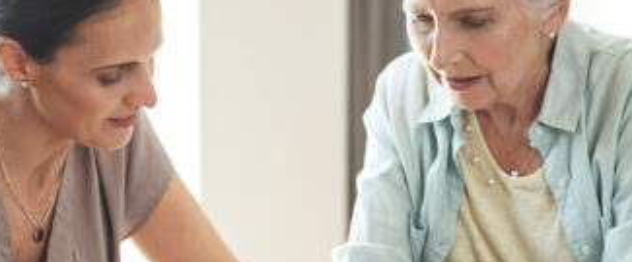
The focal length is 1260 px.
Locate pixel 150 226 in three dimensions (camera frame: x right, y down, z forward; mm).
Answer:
(-220, 127, 1690)

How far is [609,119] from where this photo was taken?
5.15 feet

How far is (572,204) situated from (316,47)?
1104 mm

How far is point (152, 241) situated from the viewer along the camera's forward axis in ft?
5.55

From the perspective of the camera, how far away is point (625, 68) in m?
1.60

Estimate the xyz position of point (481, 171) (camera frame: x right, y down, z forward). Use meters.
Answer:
(0.22, 0.05, 1.65)

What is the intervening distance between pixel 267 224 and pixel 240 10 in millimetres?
452

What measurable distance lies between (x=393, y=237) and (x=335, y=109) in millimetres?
1010

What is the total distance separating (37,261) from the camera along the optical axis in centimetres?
155

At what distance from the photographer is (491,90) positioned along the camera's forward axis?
160 cm

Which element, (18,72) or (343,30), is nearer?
(18,72)

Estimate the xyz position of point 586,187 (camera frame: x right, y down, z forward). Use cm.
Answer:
(34, 7, 156)

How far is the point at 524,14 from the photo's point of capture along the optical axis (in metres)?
1.56

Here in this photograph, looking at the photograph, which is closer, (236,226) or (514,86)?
(514,86)

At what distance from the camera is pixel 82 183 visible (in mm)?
1605

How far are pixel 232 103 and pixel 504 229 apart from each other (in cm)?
115

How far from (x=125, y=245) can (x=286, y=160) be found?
23.8 inches

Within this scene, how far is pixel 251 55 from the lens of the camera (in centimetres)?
264

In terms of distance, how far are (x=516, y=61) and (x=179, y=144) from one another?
1261mm

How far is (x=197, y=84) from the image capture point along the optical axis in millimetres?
2674

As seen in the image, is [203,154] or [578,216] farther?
[203,154]
